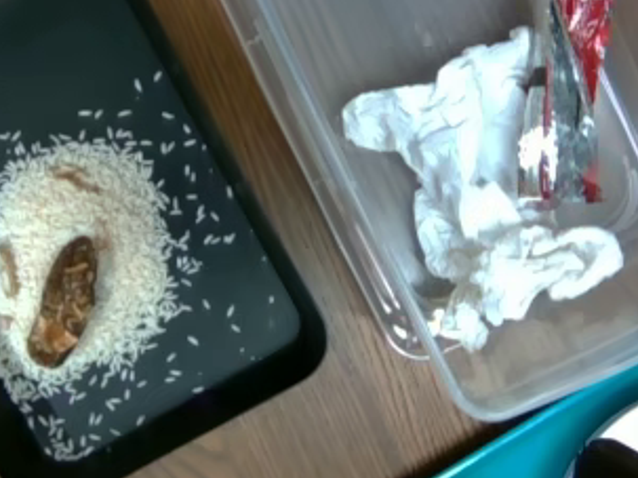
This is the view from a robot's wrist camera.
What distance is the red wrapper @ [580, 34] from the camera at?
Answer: 13.8 in
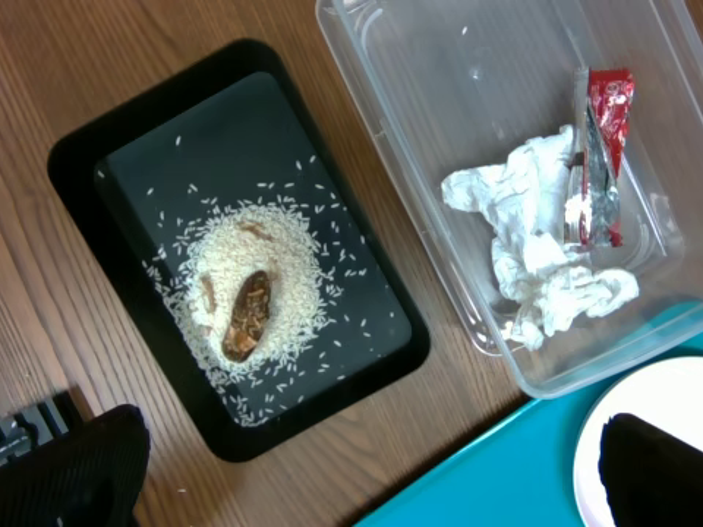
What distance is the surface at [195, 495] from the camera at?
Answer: 15.8 in
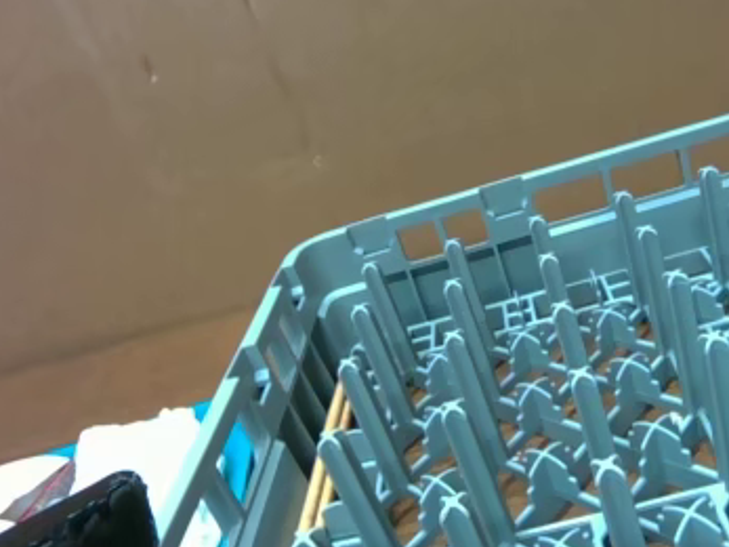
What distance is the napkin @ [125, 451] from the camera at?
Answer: 16.0 in
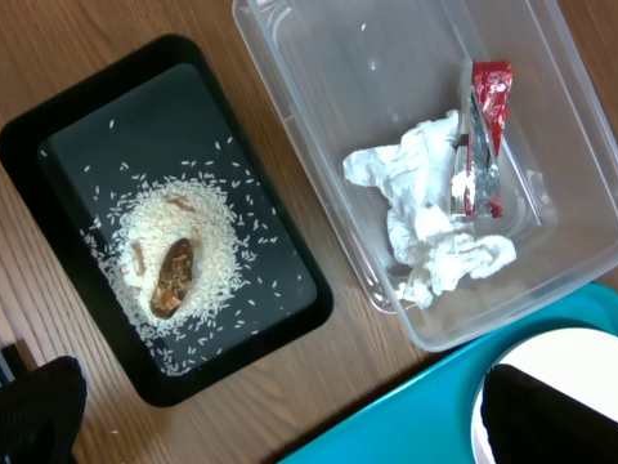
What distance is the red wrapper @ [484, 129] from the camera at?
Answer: 13.4 in
